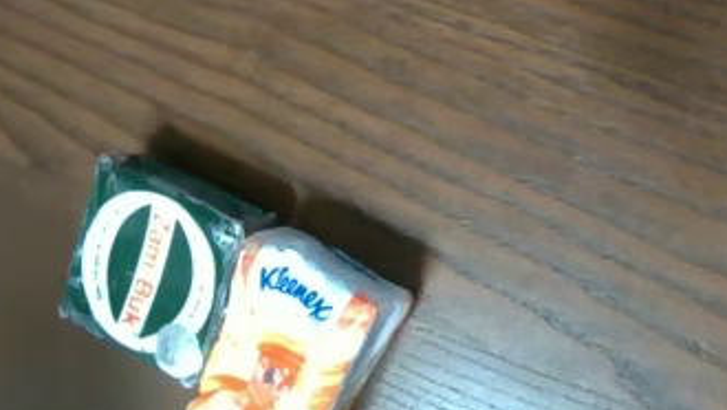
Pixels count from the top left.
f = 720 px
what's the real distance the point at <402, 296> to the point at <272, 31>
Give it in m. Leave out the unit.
0.102

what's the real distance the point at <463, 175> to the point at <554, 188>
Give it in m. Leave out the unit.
0.029

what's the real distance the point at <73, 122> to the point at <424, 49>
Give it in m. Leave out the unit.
0.145

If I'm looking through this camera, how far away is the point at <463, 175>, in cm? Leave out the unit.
22.6

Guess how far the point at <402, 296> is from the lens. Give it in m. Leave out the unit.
0.223

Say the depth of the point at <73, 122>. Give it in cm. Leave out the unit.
28.9

